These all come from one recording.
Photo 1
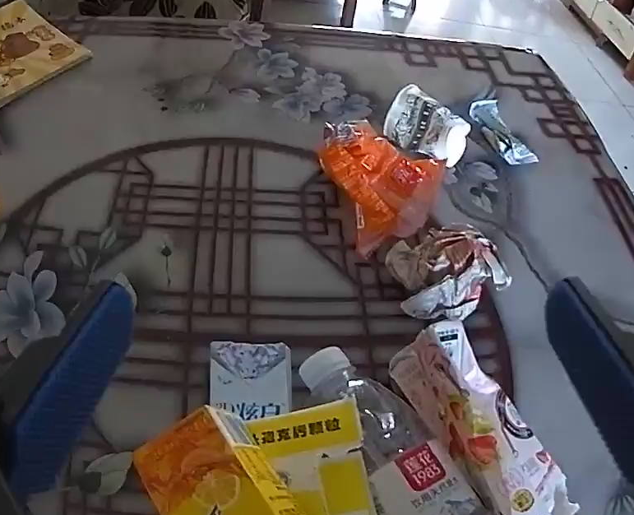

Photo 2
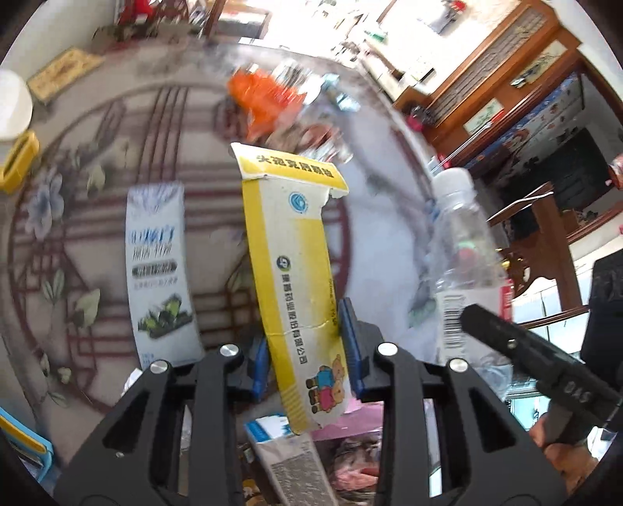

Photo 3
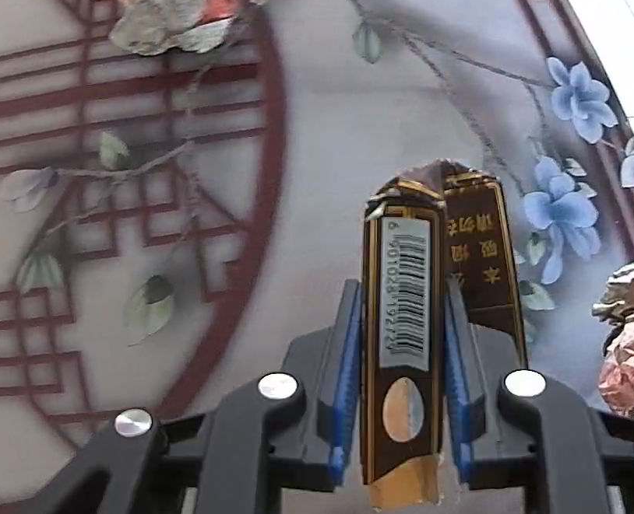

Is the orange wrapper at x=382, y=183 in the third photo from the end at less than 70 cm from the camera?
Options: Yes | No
Yes
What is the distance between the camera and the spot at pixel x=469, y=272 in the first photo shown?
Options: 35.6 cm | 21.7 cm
35.6 cm
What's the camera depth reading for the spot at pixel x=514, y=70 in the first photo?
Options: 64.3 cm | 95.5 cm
64.3 cm
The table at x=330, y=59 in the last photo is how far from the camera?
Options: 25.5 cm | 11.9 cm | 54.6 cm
25.5 cm
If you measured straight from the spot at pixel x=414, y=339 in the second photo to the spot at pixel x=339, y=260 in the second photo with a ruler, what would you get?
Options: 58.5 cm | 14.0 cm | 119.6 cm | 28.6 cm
14.0 cm
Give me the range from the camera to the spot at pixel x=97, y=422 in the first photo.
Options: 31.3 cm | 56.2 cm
31.3 cm
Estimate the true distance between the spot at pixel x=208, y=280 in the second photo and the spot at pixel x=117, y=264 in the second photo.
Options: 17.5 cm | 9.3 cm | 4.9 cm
9.3 cm
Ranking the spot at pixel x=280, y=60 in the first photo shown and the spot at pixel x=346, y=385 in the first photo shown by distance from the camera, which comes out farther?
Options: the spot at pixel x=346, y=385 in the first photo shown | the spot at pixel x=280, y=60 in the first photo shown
the spot at pixel x=280, y=60 in the first photo shown
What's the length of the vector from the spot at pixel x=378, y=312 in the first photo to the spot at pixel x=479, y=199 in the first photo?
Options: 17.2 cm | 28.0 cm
17.2 cm
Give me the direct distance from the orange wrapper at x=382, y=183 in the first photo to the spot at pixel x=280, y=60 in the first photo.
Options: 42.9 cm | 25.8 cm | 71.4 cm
25.8 cm
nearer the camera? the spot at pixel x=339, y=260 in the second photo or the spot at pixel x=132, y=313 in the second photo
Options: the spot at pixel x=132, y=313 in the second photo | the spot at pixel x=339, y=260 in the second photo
the spot at pixel x=132, y=313 in the second photo
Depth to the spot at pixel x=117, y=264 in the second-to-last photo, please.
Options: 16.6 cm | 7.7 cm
16.6 cm
